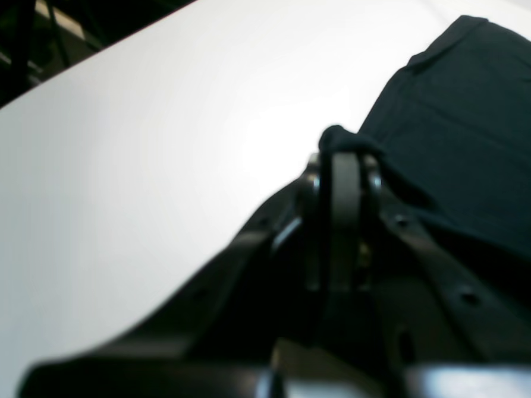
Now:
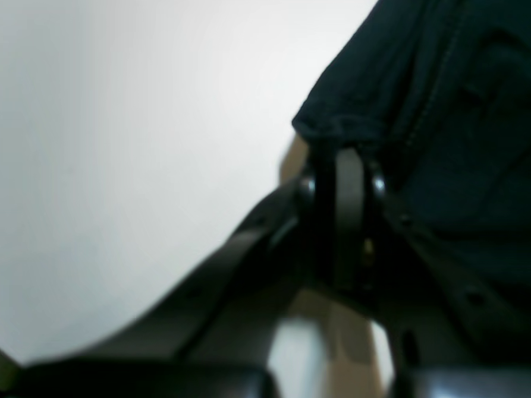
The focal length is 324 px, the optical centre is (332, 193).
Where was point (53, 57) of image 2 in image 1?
[8, 357]
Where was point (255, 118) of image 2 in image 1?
out of view
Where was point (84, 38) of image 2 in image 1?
[41, 337]
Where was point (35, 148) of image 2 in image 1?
out of view
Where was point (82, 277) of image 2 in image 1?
out of view
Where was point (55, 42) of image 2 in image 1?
[14, 339]
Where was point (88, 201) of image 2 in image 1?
out of view
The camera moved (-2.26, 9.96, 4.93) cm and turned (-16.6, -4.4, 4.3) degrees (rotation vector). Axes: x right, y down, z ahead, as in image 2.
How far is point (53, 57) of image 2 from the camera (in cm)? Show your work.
Same point in image 1: (8, 357)
Lens distortion: too large to triangulate
Depth by eye ≈ 13.4 cm
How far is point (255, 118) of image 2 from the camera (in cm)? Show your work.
Same point in image 1: out of view, so can't triangulate
Depth by eye ≈ 12.7 cm
